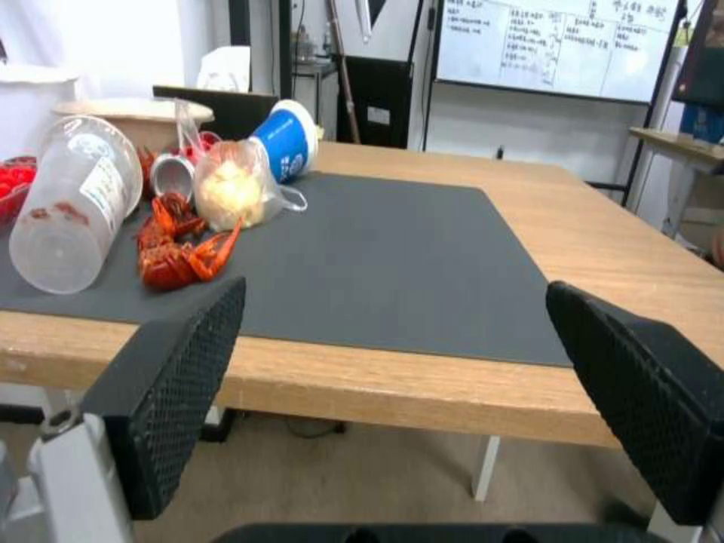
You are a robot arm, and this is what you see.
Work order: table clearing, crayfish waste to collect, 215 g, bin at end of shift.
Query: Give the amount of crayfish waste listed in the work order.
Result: 215 g
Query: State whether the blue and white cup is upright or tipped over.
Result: The blue and white cup is tipped over.
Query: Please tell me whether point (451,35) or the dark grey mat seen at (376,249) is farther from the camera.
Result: Point (451,35).
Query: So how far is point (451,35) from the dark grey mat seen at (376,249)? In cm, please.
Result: ~231.1 cm.
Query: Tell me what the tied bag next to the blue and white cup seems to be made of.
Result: It seems to be made of clear, thin plastic.
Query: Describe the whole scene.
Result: A wooden table with a dark grey mat stands in a room with a whiteboard covered in writing at the back. Red crayfish, a clear plastic cup, a blue and white cup and a tied plastic bag are gathered at the left side of the mat. Two black textured gripper jaws frame the view from either side.
